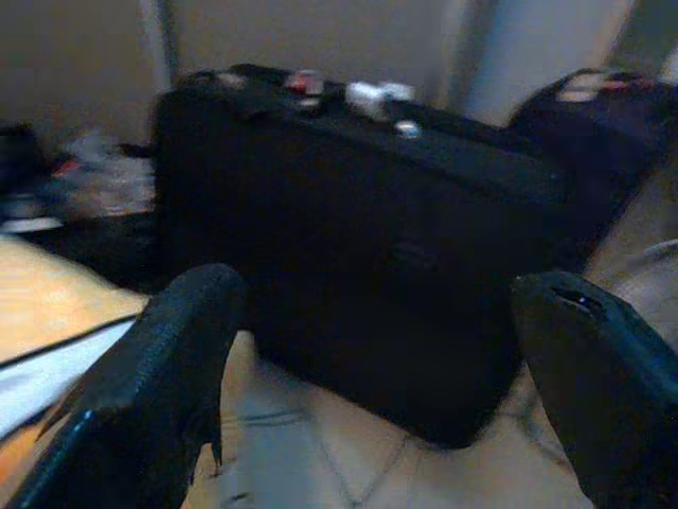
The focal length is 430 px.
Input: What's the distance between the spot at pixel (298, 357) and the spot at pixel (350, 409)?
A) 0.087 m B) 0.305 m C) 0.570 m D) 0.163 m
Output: D
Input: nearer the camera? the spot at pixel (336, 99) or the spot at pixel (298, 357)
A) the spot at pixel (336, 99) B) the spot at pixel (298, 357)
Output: A
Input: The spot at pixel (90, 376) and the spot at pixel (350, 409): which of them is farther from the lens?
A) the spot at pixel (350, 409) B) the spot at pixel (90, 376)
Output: A
